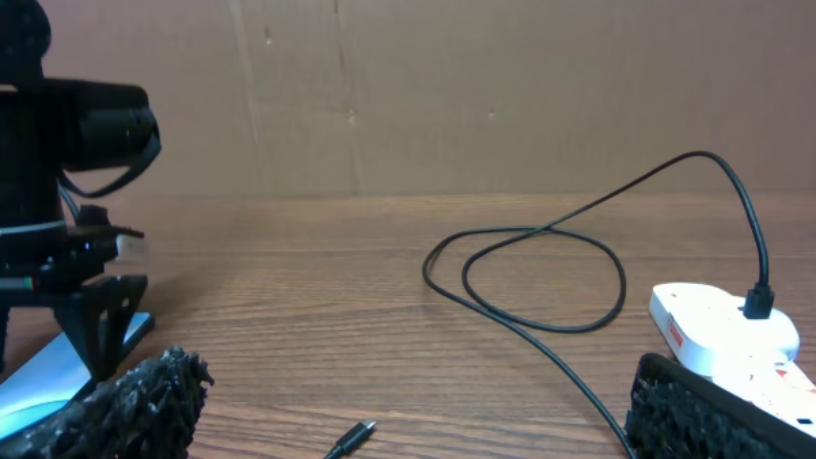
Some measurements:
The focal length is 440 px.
Query: How far does the hand have to reach forward to get level with the connector @ (761, 295)? Answer in a sentence.
Result: Looking down the gripper's axis, the fingertips are behind the connector @ (761, 295) by 0.160 metres.
Query: Tell me whether the connector @ (761, 295) sits left of the fingers.
Result: no
